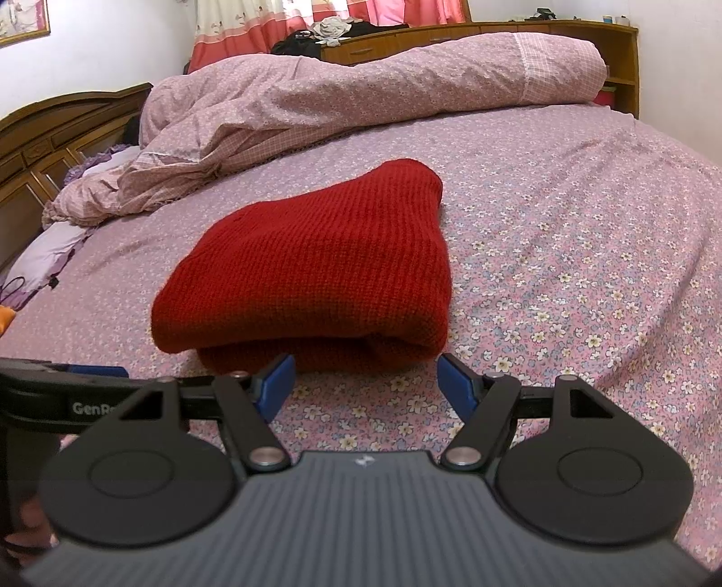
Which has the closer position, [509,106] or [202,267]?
[202,267]

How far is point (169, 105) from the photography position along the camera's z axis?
106.2cm

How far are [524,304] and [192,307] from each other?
9.40 inches

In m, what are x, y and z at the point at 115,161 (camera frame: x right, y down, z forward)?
(-1.170, -0.541, 1.178)

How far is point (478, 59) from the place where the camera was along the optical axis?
25.40 inches

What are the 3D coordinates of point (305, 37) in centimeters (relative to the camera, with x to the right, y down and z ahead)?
(-45.1, -180.0, 202.0)

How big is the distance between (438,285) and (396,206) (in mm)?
75

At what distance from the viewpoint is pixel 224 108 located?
767 mm

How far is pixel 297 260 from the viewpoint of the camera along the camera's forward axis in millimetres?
200

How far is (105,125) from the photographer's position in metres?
1.266

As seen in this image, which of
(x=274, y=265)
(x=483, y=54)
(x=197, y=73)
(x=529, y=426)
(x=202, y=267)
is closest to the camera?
(x=529, y=426)

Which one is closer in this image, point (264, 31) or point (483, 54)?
point (483, 54)

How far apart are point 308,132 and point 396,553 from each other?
2.518ft

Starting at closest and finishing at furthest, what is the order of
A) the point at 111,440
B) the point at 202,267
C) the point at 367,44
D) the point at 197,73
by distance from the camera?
the point at 111,440 → the point at 202,267 → the point at 197,73 → the point at 367,44

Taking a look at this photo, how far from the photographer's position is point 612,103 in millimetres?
1477

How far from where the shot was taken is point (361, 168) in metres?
0.539

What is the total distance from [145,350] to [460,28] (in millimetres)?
2556

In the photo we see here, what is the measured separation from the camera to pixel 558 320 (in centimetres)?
21.1

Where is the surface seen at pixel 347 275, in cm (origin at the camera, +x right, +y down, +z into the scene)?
(-1.1, -0.1, 18.9)

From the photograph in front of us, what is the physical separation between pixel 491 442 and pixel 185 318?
206mm

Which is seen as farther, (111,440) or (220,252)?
(220,252)

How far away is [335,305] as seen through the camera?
18.2cm

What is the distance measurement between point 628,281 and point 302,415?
274 mm
